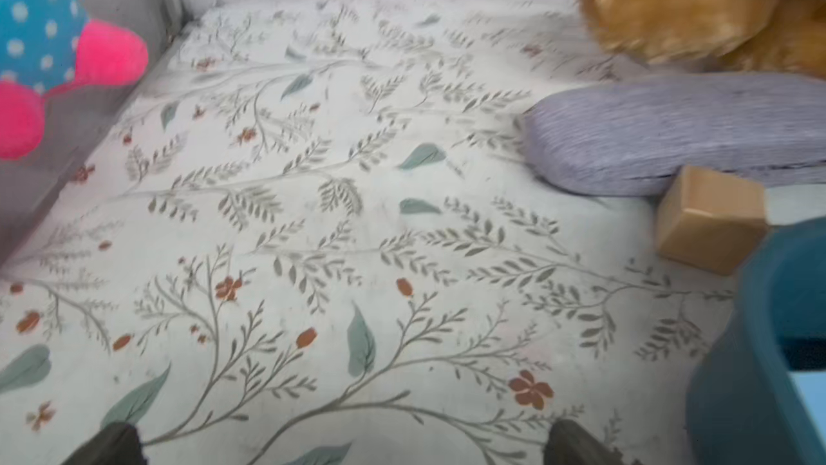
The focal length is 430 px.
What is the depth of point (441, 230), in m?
0.22
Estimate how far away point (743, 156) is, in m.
0.19
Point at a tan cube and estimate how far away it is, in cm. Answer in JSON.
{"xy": [711, 211], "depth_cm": 17.6}
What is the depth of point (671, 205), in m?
0.19
